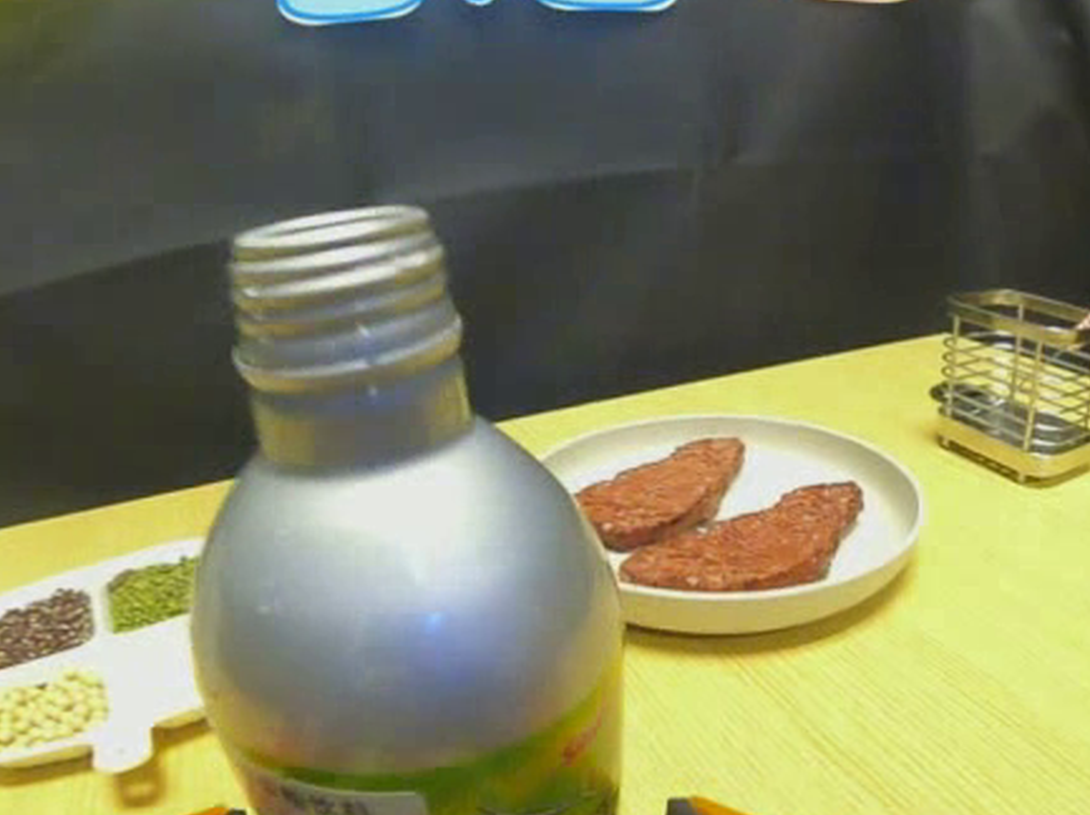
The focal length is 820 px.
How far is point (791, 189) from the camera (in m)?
0.654
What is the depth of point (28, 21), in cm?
41.6
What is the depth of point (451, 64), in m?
0.529
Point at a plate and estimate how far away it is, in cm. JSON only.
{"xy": [799, 456], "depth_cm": 43.0}
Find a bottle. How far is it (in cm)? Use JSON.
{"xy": [406, 625], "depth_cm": 9.3}
